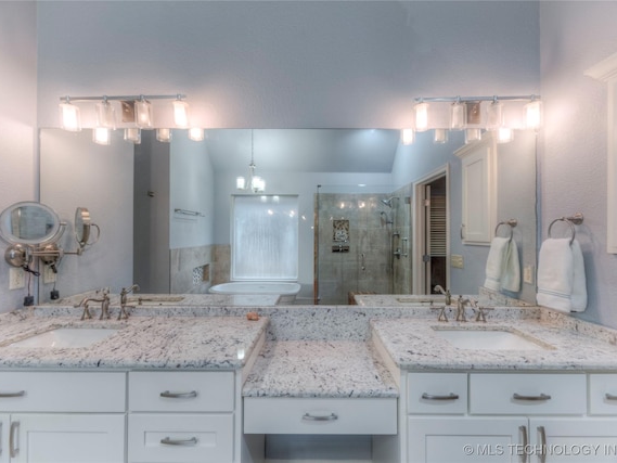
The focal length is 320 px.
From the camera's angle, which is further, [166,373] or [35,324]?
[35,324]

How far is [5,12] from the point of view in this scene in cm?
166

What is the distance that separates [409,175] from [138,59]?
171 cm

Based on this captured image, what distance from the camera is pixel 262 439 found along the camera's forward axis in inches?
64.2

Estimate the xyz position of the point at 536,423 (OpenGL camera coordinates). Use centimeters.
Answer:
(85, -72, -117)

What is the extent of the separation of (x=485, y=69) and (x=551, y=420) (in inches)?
69.0

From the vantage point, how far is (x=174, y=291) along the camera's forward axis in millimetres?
1862

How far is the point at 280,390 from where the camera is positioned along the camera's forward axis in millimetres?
1209

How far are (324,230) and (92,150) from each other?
1.45m

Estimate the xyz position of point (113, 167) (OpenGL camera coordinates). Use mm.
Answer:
(-1153, 379, -1901)

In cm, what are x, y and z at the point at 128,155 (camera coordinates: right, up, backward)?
(-106, 45, -189)

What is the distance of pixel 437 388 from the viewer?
1.19 metres

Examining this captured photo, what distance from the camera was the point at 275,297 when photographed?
1884 millimetres

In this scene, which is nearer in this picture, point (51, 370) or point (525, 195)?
point (51, 370)

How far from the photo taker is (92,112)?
1866 millimetres

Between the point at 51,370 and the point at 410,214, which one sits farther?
the point at 410,214

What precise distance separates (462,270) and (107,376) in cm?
180

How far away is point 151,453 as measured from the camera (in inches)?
47.4

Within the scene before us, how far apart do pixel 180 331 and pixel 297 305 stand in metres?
0.63

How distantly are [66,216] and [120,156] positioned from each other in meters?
0.45

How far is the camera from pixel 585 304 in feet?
4.81
